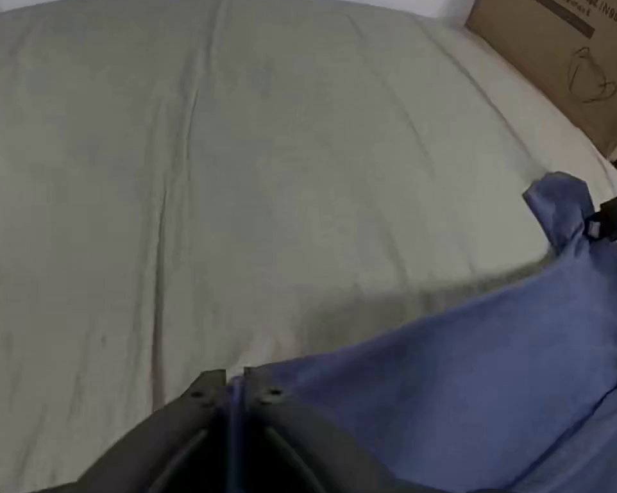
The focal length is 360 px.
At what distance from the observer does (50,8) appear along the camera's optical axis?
0.492 m

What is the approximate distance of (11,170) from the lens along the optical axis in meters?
0.253

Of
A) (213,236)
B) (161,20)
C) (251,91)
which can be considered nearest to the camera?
(213,236)

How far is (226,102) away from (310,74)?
5.81 inches

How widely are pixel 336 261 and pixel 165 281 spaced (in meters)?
0.129

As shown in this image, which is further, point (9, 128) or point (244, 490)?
point (9, 128)

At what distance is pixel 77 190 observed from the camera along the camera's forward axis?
26.0cm

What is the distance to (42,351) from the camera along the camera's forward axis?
0.182 meters

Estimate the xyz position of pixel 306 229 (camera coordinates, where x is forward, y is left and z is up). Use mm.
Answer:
(296, 1, 14)

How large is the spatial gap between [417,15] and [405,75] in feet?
1.654

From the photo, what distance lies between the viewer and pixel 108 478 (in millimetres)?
53

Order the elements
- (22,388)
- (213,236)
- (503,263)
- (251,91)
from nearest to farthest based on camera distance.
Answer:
(22,388), (213,236), (503,263), (251,91)

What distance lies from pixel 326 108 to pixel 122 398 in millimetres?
368

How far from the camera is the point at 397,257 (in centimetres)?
30.2

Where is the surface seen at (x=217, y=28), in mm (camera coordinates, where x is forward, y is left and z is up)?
(509, 134, 355)

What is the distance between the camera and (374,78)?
19.69 inches

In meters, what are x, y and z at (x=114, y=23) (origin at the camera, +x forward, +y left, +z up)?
(0.472, 0.309, 0.378)

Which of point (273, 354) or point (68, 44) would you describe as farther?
point (68, 44)

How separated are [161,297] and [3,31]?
634 millimetres

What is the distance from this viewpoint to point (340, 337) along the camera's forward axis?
0.247 m

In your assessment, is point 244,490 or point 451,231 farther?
point 451,231

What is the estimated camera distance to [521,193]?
0.419 meters

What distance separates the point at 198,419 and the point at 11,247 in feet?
0.794
